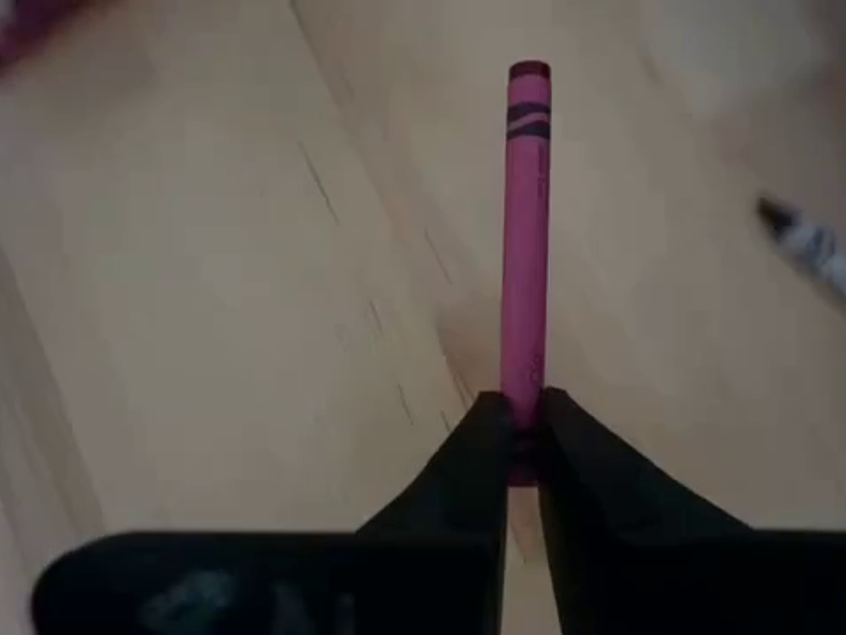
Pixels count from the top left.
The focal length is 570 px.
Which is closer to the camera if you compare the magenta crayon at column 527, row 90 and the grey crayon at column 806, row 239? I'd say the magenta crayon.
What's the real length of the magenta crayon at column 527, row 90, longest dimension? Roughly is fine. Around 7 cm, longest side.
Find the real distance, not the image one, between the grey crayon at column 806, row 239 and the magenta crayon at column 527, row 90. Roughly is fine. Roughly 9 cm in a straight line.
